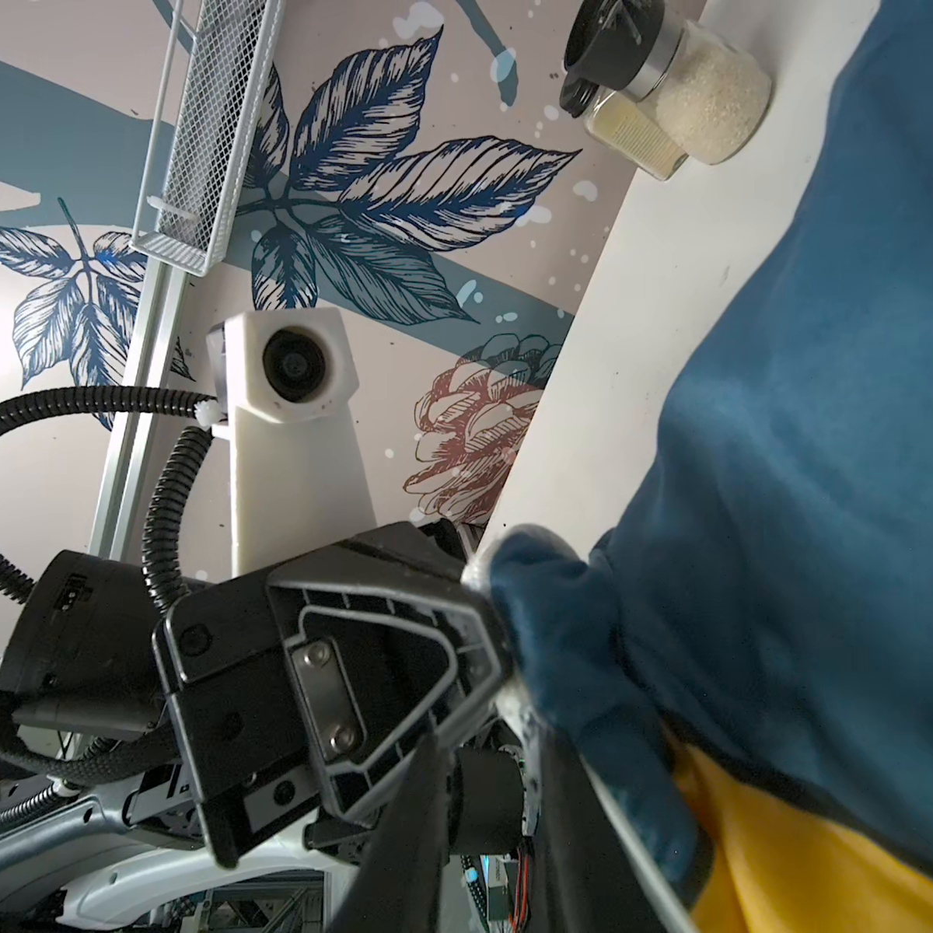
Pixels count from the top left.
<question>would 0.3m of forward travel leave the gripper short of the spice jar located at (602, 108)
(Y/N)</question>
<answer>Y</answer>
<question>quick check: the spice jar located at (602, 108) left or right of the tool tip</question>
<answer>right</answer>
